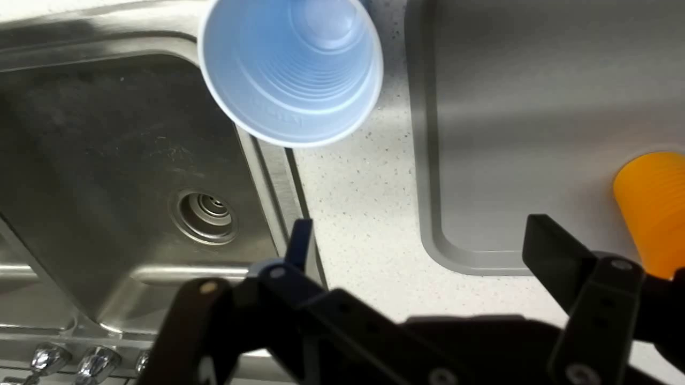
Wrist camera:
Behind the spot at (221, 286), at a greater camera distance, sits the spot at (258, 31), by 0.15 m.
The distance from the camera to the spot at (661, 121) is 0.29 m.
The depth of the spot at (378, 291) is 0.46 m.
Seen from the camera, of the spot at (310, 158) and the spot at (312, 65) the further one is the spot at (310, 158).
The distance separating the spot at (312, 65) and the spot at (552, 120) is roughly 0.19 m.
